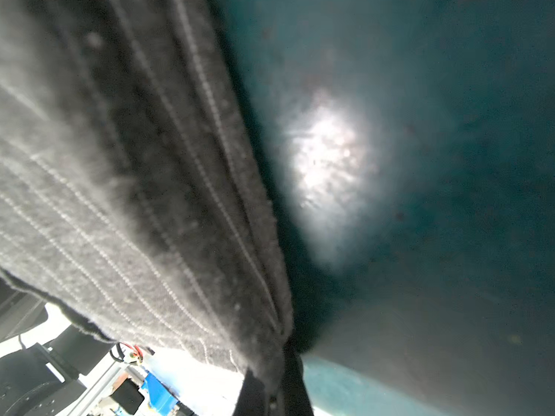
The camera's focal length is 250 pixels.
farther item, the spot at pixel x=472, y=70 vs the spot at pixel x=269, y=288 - The spot at pixel x=269, y=288.
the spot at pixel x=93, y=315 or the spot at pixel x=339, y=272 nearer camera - The spot at pixel x=339, y=272.
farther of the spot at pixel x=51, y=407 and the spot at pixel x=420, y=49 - The spot at pixel x=51, y=407.
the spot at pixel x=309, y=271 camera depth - 69 mm.
